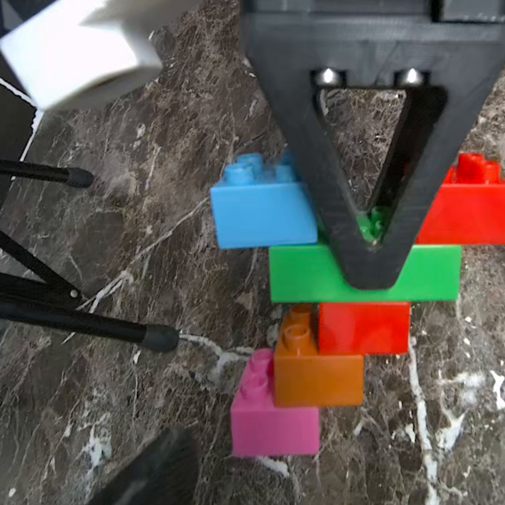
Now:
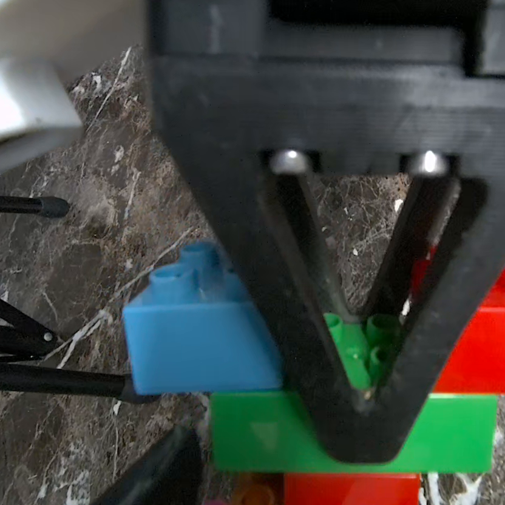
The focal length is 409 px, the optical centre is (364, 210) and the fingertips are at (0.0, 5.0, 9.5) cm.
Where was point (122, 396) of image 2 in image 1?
[144, 342]
